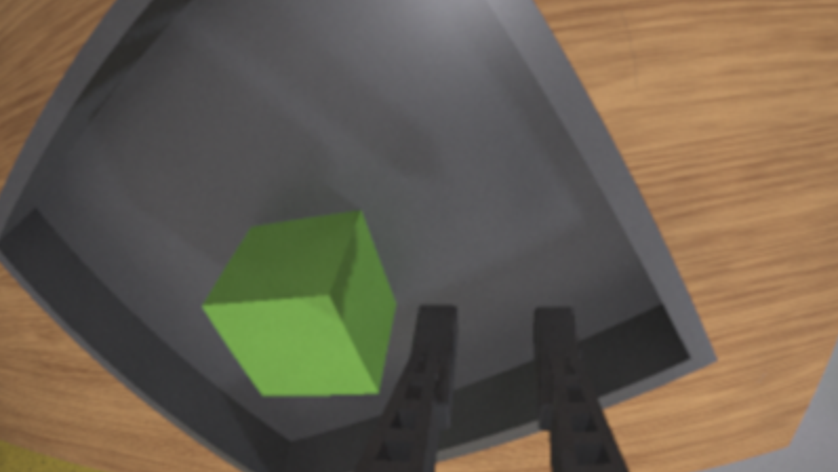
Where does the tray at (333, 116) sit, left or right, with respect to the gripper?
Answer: Left.
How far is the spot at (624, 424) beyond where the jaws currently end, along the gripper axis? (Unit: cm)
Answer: 2.7 cm from the fingertips.
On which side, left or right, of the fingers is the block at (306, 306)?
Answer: It's left for the block at (306, 306).
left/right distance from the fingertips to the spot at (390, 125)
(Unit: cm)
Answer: Approximately 2.5 cm to the left.
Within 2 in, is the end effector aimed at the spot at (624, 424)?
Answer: no
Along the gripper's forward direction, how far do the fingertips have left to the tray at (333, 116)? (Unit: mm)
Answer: Looks like 22 mm.
